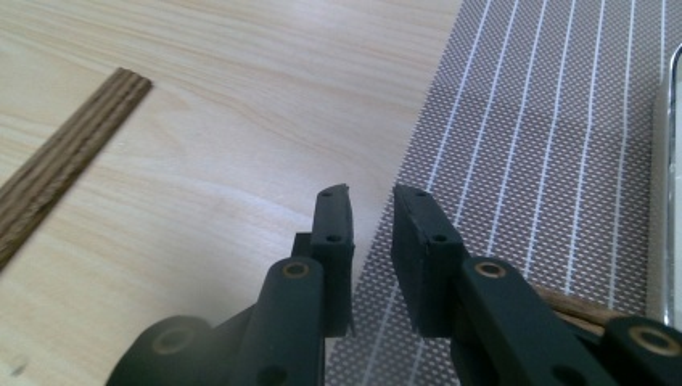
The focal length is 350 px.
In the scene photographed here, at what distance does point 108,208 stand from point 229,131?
55 millimetres

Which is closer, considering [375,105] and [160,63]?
[375,105]

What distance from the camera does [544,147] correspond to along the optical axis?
13.4 cm

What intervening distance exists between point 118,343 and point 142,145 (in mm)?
78

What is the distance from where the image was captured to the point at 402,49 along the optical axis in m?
0.163

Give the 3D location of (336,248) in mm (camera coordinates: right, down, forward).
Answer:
(-1, 12, 74)

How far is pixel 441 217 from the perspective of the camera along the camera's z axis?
0.265 feet

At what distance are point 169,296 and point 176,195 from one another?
3.9cm

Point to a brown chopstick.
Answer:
(573, 307)

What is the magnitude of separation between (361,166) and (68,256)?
114 millimetres

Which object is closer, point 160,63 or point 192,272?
point 192,272

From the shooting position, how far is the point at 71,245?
129mm

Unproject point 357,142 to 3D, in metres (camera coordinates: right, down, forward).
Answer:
(0.007, -0.020, 0.141)

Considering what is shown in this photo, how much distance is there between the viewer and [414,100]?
5.86 inches

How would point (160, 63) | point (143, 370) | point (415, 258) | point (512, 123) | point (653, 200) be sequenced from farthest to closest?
point (160, 63) → point (512, 123) → point (653, 200) → point (415, 258) → point (143, 370)

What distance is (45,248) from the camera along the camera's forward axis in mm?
129

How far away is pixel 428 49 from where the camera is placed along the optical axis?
0.162 m

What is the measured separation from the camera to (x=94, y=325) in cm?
11.6
